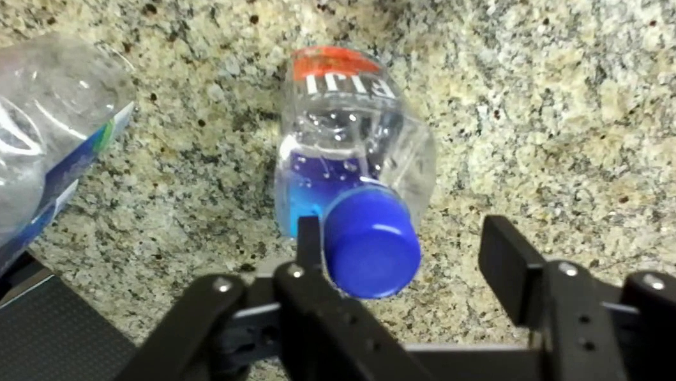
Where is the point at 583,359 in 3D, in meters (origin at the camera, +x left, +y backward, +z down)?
(-0.044, -0.085, 0.030)

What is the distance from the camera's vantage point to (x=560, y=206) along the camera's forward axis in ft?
1.16

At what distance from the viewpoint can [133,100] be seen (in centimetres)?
27.8

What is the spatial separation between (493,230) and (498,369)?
7.4 cm

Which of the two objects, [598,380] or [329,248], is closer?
[598,380]

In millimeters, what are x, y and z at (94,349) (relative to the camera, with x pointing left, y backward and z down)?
(820, -1536, 536)

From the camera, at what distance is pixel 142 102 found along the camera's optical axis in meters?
0.30

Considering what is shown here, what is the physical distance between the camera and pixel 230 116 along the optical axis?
0.30 meters

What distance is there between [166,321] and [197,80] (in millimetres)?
221

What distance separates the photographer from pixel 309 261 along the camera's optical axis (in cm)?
13.0

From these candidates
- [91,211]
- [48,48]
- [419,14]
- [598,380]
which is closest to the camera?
[598,380]

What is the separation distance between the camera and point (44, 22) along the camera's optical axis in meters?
0.27

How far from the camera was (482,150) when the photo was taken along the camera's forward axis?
1.077 feet

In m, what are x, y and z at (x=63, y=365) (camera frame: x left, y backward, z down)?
(0.942, -1.561, 0.602)

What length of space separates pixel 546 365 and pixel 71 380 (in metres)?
1.90

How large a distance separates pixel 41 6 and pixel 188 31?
8.4cm

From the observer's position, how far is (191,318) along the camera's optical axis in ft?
0.33

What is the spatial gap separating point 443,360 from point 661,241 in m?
0.36

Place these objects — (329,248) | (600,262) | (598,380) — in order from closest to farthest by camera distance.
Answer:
(598,380) < (329,248) < (600,262)

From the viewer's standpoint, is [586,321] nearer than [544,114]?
Yes

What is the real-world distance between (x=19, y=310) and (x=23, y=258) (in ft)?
0.78

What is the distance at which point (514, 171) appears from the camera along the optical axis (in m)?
0.34

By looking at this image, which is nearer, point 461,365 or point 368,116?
point 461,365
